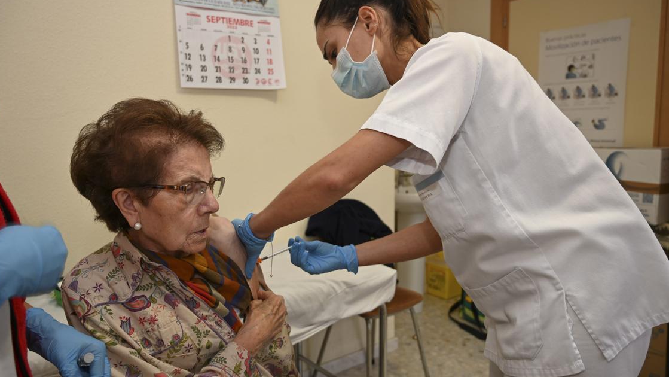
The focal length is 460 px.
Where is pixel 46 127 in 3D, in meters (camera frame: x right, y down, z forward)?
(-1.04, -0.22, 1.66)

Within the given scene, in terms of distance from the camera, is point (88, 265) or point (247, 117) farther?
point (247, 117)

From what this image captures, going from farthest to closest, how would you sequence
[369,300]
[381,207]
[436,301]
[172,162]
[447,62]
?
1. [436,301]
2. [381,207]
3. [369,300]
4. [172,162]
5. [447,62]

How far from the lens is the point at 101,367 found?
3.04 ft

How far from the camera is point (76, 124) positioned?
1.72 metres

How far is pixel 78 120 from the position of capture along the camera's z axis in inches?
67.9

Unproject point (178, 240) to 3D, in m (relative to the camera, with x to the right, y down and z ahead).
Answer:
(-0.38, 0.13, 1.12)

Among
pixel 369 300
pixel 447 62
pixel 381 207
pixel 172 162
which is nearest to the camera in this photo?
pixel 447 62

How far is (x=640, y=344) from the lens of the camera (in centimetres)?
100

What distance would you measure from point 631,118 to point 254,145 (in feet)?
7.76

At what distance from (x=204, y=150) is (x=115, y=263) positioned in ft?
1.14

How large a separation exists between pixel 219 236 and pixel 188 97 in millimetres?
873

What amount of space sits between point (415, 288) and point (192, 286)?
2435 mm

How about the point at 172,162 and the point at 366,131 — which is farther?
the point at 172,162

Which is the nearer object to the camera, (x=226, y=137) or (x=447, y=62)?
(x=447, y=62)

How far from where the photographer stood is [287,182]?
2.27 metres

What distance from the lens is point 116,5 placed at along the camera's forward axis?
174 cm

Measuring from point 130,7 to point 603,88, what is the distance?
2822mm

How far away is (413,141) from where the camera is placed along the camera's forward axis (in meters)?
0.85

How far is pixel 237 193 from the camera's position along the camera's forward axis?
214cm

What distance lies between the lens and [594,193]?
98cm

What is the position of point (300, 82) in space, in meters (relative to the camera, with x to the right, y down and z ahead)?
(-0.17, -0.53, 2.28)

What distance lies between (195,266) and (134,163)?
0.99ft
